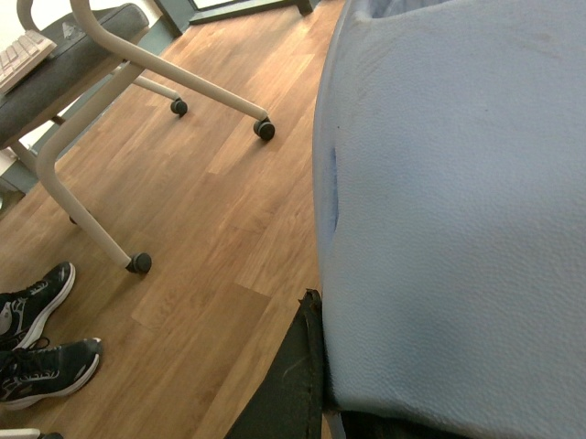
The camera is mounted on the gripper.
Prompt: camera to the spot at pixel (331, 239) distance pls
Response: 3.2 inches

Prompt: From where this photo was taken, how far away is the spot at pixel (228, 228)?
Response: 32.2 inches

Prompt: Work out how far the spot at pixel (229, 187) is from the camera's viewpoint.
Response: 35.0 inches

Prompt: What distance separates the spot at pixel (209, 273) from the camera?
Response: 30.3 inches

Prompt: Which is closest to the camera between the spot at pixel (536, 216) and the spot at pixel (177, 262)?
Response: the spot at pixel (536, 216)

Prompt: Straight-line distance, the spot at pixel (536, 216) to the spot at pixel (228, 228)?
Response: 30.7 inches

